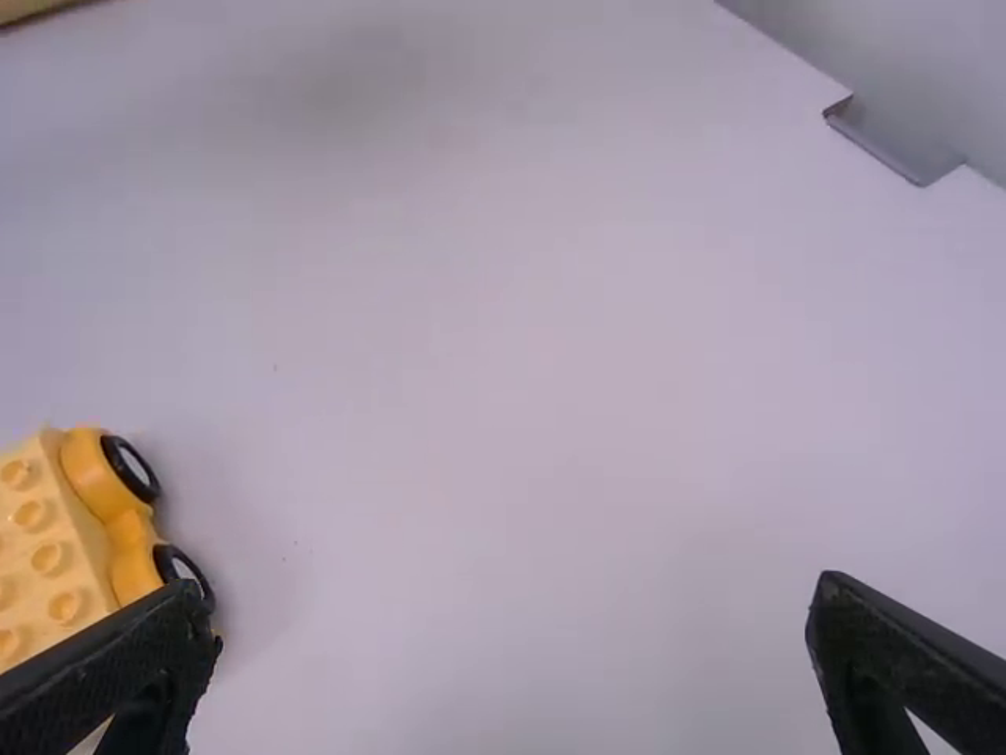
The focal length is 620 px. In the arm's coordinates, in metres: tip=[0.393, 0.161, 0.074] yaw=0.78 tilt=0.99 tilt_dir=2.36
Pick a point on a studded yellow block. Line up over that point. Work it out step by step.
Studded yellow block: pixel (74, 557)
Spot straight below the gripper: (514, 682)
Gap right in the image ~ -0.125 m
Gap up in the image ~ 0.029 m
Image right, in the arm's axes = (cos(yaw), sin(yaw)) = (cos(0.78), sin(0.78)) = (0.711, 0.703)
Image up, in the arm's axes = (-sin(yaw), cos(yaw)) = (-0.703, 0.711)
Move = gap right * image right + gap up * image up = -0.125 * (0.711, 0.703) + 0.029 * (-0.703, 0.711) = (-0.109, -0.067) m
Goal = tip + move = (0.393, 0.161) + (-0.109, -0.067) = (0.284, 0.094) m
Length of the move = sqrt((-0.109)**2 + (-0.067)**2) = 0.128 m
Lined up already (within 0.02 m)? 0.128 >= 0.02, so no
